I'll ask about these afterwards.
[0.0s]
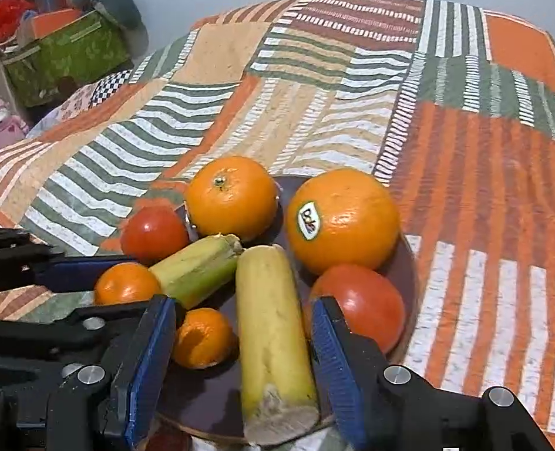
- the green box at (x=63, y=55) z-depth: 115.7 cm
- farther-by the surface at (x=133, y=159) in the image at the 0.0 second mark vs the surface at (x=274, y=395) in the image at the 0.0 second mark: 24.6 cm
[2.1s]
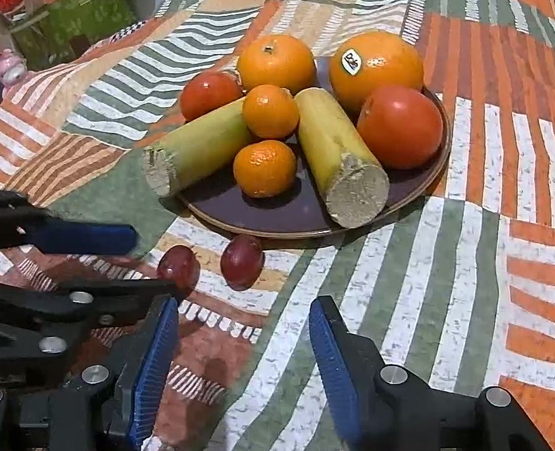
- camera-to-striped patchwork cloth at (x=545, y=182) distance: 18.6 cm
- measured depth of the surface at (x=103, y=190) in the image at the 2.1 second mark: 25.3 cm
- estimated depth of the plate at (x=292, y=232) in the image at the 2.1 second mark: 18.7 cm
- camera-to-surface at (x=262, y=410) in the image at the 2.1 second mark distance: 13.7 cm
